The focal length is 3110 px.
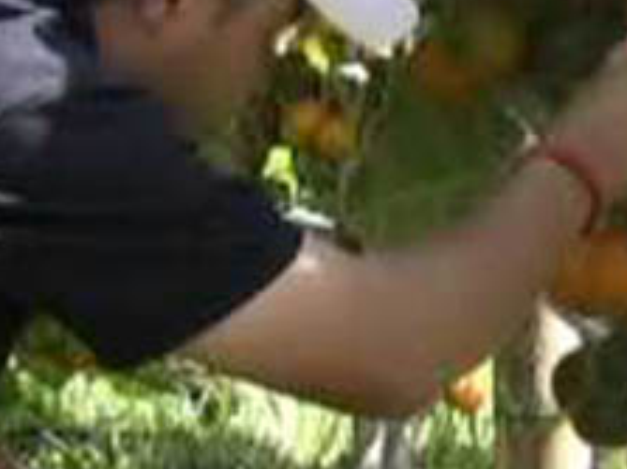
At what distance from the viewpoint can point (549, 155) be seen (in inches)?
97.0

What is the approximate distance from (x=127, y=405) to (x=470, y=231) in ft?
21.2

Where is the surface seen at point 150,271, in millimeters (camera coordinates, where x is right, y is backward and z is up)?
(-130, -2483, -29)

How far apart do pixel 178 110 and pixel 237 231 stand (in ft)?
0.83

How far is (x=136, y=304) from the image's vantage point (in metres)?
2.50

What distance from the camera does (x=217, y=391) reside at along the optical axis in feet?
28.2

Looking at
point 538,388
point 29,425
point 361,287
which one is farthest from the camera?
point 29,425

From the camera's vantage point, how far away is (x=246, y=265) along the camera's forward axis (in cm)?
250

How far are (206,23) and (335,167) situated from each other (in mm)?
600

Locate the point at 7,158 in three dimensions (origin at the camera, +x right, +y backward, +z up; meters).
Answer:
(-0.24, -2.46, 0.06)

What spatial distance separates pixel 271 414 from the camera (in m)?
8.50

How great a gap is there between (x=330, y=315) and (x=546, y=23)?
0.97 feet

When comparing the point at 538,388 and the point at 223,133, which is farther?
the point at 538,388

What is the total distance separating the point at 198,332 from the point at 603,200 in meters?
0.35

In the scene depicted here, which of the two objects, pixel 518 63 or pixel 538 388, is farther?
pixel 538 388

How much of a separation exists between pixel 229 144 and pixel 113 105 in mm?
717

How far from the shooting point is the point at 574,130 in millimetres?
2413

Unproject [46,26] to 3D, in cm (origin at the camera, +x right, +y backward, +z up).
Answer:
(-22, -254, 17)

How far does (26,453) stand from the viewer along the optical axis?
26.3ft

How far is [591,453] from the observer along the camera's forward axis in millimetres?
5184

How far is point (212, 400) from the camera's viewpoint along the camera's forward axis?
28.5 feet

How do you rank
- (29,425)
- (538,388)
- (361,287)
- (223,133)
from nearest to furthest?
(361,287) < (223,133) < (538,388) < (29,425)
